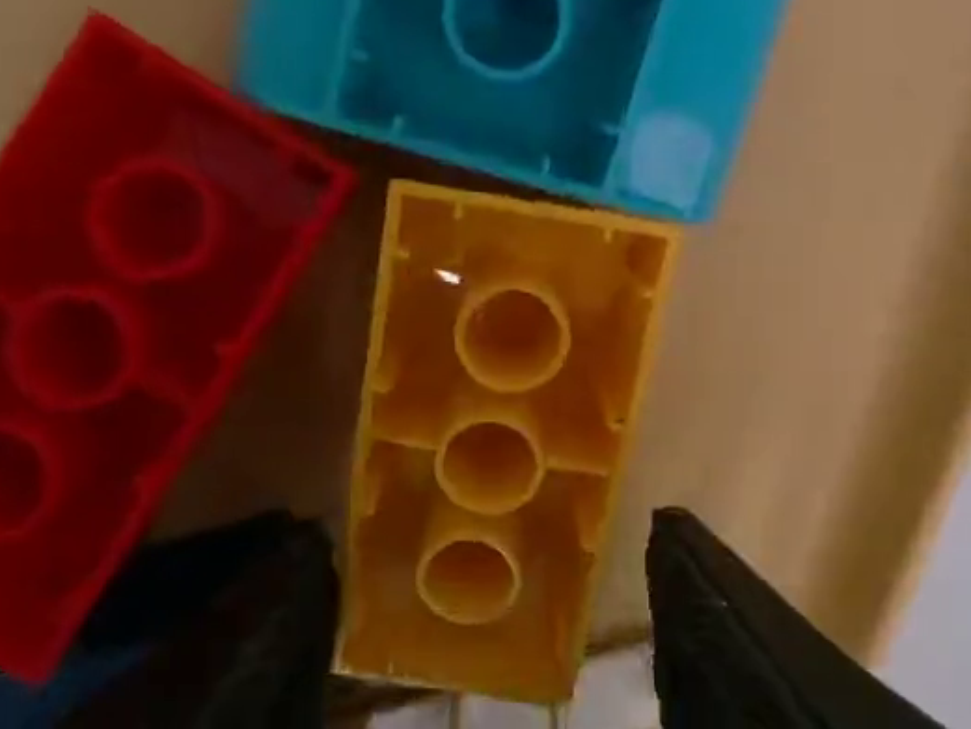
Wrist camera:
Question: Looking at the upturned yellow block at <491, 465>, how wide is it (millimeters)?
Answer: Something like 32 mm.

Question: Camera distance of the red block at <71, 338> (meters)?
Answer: That's 0.079 m.

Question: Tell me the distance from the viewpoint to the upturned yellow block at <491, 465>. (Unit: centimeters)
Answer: Depth: 9.2 cm.

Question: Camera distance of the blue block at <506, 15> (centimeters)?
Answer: The depth is 8.2 cm.

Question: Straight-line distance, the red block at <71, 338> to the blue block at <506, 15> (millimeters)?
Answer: Around 60 mm, point to point.

